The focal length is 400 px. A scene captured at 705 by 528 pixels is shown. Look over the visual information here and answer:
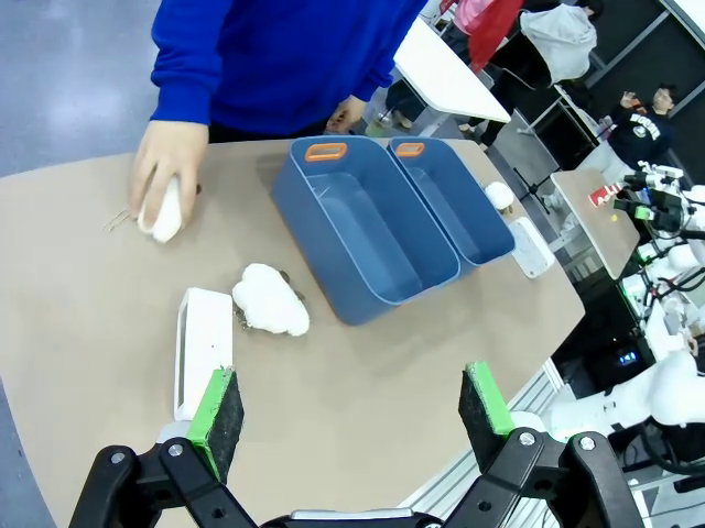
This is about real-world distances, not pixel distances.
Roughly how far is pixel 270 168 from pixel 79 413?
0.454 meters

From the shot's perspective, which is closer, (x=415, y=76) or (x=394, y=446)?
(x=394, y=446)

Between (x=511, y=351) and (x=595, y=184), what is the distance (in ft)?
6.785

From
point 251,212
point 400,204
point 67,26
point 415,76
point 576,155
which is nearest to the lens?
point 251,212

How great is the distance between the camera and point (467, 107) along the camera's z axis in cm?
129.6

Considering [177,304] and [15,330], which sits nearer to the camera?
[15,330]

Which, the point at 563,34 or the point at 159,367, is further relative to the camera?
the point at 563,34

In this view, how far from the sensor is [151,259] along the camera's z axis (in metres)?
0.448

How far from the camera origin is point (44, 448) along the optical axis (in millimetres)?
284

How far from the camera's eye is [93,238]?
415 millimetres

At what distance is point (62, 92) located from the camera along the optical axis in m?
1.351

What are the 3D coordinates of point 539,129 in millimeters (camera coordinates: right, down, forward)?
(2367, -1779, 4460)

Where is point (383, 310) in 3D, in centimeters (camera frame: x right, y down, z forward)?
(4.1, 5.2, 50.4)

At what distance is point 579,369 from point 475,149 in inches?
83.43

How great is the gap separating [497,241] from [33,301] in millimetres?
777

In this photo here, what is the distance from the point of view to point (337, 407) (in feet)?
1.594

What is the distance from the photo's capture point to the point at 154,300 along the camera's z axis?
0.427 m

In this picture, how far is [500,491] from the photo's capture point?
7.7 cm

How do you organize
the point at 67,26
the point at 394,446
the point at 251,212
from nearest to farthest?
the point at 394,446 → the point at 251,212 → the point at 67,26

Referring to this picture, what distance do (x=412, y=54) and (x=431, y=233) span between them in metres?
0.976

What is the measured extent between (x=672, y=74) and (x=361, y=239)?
4579mm

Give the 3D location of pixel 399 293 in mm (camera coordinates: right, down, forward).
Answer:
(75, 37, 630)

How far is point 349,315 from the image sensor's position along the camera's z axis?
53.3 cm
